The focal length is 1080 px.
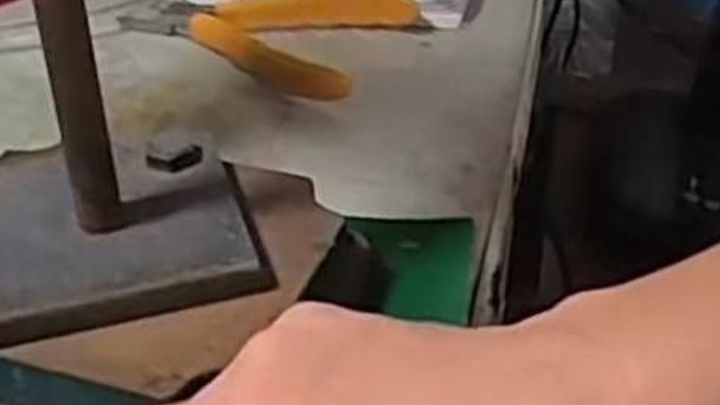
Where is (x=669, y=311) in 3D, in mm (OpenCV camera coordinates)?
(76, 27, 271)

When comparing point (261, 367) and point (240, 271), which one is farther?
point (240, 271)

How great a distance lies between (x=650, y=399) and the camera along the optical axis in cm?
25.0

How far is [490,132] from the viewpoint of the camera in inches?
17.78

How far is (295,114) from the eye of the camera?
46.6 centimetres

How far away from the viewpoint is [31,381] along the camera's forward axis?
305 mm

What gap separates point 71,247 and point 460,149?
0.173 m

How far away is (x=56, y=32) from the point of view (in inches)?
11.52

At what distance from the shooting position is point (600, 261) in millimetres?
867

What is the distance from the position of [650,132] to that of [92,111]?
763 mm

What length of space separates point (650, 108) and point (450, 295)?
2.368 feet

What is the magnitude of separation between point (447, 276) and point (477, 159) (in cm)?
7.6

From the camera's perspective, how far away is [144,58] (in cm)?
50.2

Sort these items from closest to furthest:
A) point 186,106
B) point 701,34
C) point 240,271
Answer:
point 240,271
point 186,106
point 701,34

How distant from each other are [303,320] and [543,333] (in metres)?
0.059

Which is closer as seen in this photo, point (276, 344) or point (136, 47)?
point (276, 344)

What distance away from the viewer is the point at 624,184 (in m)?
0.896

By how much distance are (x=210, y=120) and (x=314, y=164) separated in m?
0.054

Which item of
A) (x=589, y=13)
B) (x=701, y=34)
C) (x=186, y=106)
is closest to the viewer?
(x=186, y=106)

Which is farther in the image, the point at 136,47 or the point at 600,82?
the point at 600,82

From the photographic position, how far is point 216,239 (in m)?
0.326

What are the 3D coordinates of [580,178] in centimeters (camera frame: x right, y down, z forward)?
(21.2, -2.3, 105.5)

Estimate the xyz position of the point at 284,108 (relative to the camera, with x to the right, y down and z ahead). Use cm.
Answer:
(-3.3, -4.1, 46.9)
